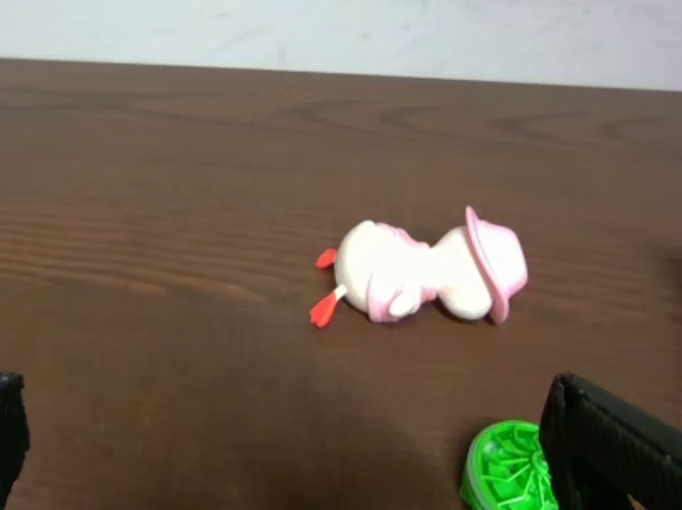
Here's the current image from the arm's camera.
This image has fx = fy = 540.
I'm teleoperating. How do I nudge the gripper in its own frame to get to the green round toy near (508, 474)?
Right 3.7in / down 4.7in / forward 3.1in
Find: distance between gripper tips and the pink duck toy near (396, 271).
8.4in
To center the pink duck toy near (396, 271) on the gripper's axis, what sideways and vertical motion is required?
Right 2.6in / down 3.5in
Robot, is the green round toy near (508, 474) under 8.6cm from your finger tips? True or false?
False
